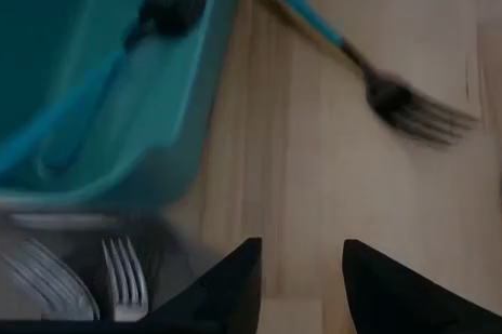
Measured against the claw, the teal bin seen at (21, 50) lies left.
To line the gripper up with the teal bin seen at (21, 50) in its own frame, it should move 6 inches to the left and 3 inches up.
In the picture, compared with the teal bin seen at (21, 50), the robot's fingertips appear lower.
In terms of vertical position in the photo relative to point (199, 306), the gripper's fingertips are further up.
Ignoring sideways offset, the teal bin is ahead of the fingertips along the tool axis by 5 inches.
